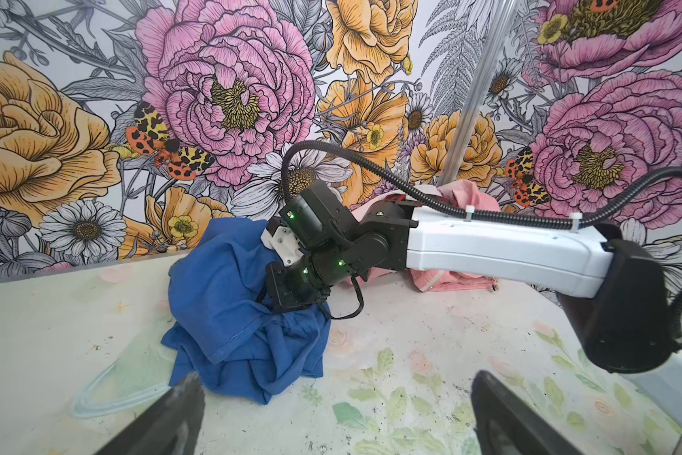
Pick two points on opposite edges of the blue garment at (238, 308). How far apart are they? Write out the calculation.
Actual span ≈ 23.5 cm
Edge pixels: (169, 298), (330, 322)
Span in the image = √((330 − 169)² + (322 − 298)²) = 163 px
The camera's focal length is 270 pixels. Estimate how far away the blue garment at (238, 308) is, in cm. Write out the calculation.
Depth = focal length × actual span ÷ span in the image = 270 × 23.5 ÷ 163 = 38.9 cm
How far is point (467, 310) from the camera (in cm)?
61.8
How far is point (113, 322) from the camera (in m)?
0.454
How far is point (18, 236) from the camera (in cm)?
49.7
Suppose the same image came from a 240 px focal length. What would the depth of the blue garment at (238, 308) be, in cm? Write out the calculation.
Depth = focal length × actual span ÷ span in the image = 240 × 23.5 ÷ 163 = 34.6 cm
